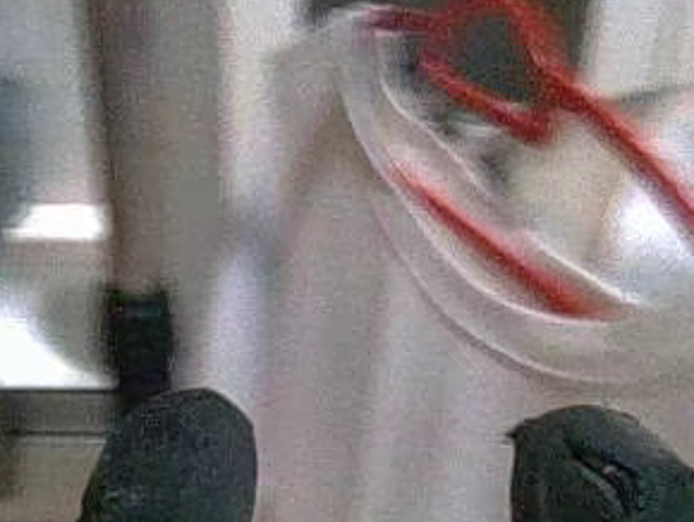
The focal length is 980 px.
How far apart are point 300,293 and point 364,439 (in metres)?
0.071

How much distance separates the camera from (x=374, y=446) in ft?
1.357

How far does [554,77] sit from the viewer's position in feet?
0.981

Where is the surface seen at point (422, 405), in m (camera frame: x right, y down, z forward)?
(0.030, 0.058, 0.389)

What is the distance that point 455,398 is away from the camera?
0.375m

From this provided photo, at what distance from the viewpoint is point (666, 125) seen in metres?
0.387

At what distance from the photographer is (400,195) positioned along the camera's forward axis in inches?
14.62

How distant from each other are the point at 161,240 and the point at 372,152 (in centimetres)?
8.8

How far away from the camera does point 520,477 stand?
9.8cm

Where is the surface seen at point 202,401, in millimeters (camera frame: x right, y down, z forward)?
(-14, 14, 94)

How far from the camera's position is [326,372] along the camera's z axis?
0.437m

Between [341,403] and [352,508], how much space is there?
1.94 inches

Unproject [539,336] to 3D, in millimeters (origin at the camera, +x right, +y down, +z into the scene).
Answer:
(65, 26, 337)

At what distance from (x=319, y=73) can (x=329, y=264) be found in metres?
0.079

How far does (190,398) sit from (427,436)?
1.003ft

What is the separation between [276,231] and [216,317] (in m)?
0.062

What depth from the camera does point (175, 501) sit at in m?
0.075

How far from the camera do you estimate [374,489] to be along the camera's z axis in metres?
0.419
